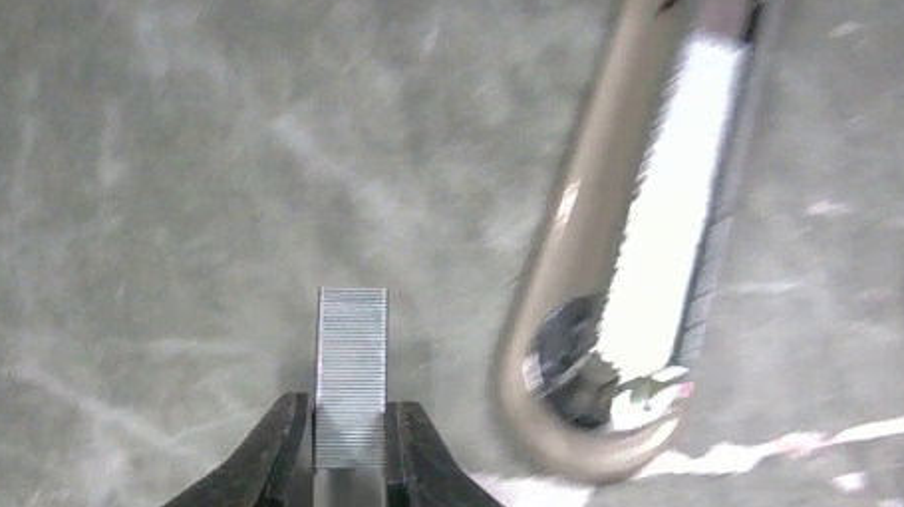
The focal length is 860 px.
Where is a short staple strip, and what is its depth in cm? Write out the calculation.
Position in the image: (348, 354)
Opposite edges: (348, 467), (353, 288)
Span in the image = sqrt((353 - 348)^2 + (467 - 288)^2) = 179 px
Real span ≈ 3.1 cm
Depth = focal length * real span / span in the image = 860 * 3.1 / 179 = 14.9 cm
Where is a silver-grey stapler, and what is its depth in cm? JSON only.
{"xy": [642, 221], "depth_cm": 15.3}
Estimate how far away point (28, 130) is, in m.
0.188
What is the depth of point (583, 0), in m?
0.201
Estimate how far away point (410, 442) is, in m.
0.119
